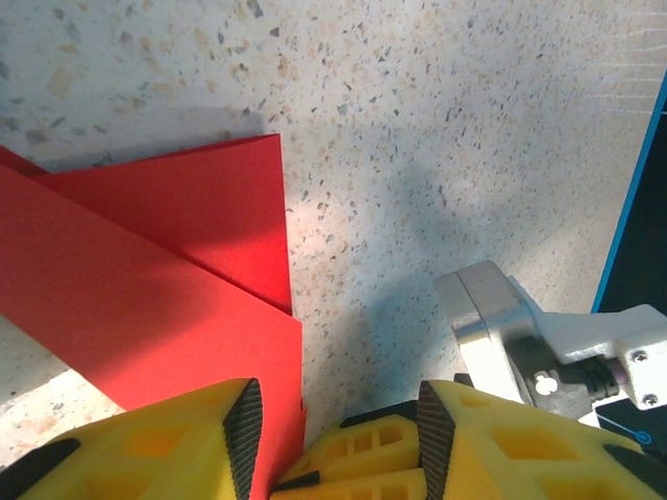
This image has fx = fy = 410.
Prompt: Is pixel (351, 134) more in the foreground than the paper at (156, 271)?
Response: No.

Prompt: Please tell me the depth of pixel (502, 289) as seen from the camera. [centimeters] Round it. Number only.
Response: 13

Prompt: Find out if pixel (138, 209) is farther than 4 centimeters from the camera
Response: Yes.

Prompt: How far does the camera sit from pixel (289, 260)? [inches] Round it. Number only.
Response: 5

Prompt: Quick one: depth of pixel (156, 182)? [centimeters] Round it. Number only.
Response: 10

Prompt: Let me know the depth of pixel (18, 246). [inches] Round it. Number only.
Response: 3

